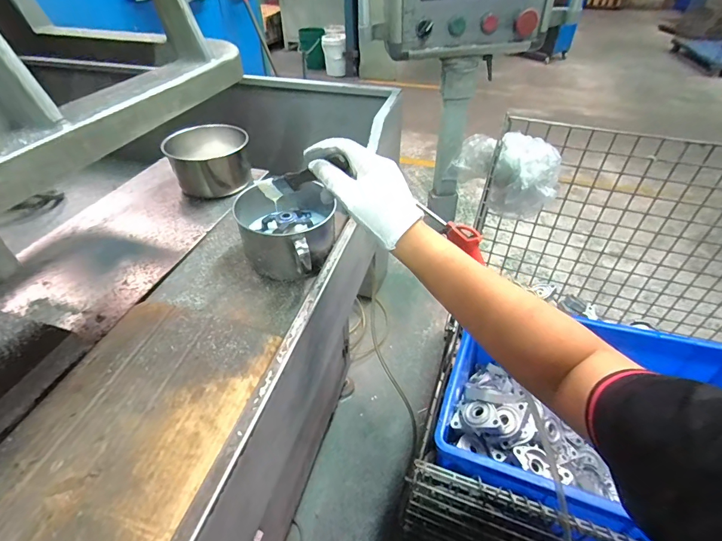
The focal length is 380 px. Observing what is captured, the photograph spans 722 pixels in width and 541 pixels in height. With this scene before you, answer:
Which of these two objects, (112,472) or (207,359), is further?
(207,359)

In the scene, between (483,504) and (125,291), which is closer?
(125,291)

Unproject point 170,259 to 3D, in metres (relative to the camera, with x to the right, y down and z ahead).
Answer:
(-0.288, -0.017, 0.571)

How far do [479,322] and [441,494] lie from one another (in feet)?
1.64

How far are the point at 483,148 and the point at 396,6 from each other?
342 millimetres

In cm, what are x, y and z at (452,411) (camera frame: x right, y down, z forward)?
(19.9, 30.6, 81.8)

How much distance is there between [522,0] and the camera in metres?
0.66

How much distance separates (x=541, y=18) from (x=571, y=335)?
618 mm

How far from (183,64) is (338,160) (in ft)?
0.71

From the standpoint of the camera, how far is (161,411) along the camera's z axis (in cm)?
35.9

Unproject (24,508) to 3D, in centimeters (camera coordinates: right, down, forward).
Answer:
(-26.4, 18.7, 29.7)

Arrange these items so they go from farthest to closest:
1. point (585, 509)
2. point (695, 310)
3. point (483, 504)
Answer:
1. point (695, 310)
2. point (483, 504)
3. point (585, 509)

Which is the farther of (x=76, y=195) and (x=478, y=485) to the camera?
(x=76, y=195)

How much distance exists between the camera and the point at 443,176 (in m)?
0.90

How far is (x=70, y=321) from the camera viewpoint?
1.570 feet

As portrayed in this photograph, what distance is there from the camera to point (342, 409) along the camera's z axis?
1.27 meters

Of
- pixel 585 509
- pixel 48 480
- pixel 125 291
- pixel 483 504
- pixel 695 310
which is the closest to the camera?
pixel 48 480

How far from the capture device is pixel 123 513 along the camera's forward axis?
11.80 inches

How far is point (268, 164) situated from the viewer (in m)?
0.94

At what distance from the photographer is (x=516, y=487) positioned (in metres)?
0.68

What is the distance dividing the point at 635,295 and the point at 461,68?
1059 mm

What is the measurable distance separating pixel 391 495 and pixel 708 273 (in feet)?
3.92

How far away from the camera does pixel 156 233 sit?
618 mm
